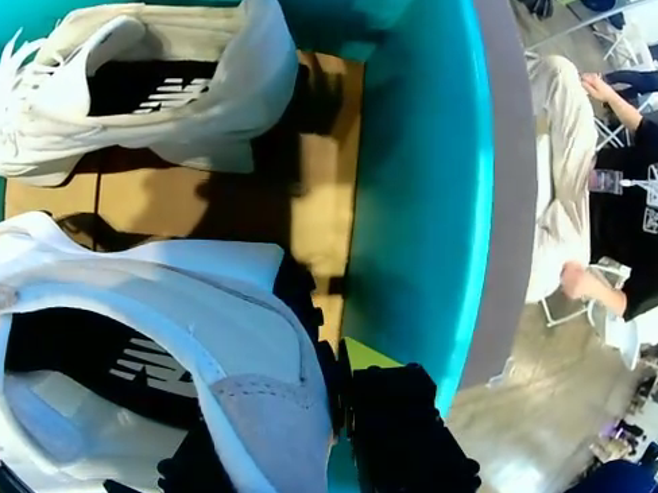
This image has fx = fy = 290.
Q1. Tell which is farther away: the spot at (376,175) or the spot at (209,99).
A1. the spot at (376,175)

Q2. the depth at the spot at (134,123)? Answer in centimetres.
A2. 9.6 centimetres

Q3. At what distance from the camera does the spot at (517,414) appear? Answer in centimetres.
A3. 151.2 centimetres

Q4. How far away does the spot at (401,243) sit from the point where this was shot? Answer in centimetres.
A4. 14.4 centimetres

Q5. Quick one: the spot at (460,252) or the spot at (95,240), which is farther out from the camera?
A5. the spot at (95,240)

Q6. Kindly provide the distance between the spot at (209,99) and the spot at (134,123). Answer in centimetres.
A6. 3.9 centimetres

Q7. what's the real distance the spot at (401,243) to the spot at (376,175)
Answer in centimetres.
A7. 5.7 centimetres

